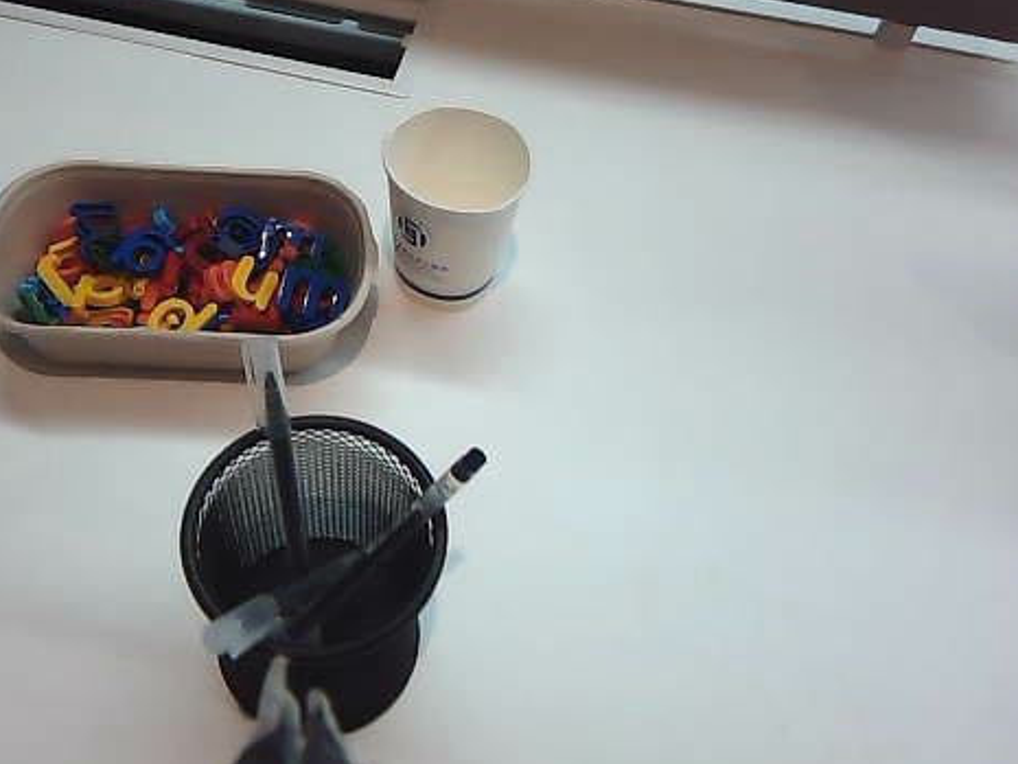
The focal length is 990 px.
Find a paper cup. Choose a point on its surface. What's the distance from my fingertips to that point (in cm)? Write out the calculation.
Where the fingertips would meet: pixel (298, 724), depth: about 9.6 cm
Paper cup: pixel (454, 163), depth: about 49.9 cm
Ahead = object depth - fingertip depth = 49.9 - 9.6 = 40.3 cm
Right of the fingertips: about 4.0 cm
Down from the fingertips: about -12.4 cm
Total distance = sqrt(ahead^2 + right^2 + down^2) = sqrt(40.3^2 + 4.0^2 + (-12.4)^2) = 42.4 cm
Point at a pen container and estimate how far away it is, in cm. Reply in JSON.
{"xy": [362, 480], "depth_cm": 37.9}
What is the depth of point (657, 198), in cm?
58.5
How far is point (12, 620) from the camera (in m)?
0.415
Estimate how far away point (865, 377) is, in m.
0.511
